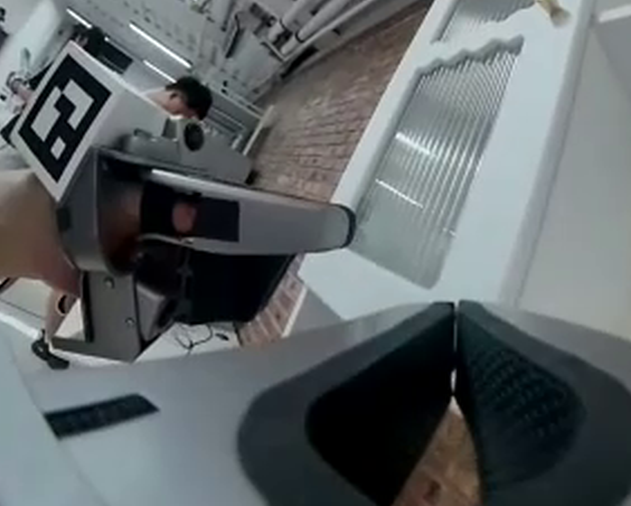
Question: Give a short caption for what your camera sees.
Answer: Two grippers near a white cabinet in a brick-floored room

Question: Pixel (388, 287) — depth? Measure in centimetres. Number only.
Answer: 28.6

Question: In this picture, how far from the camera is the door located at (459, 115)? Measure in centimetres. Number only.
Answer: 28.6

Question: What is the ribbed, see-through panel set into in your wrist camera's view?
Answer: The ribbed panel is set into a white frame.

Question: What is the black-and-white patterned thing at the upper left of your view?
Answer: A square fiducial marker

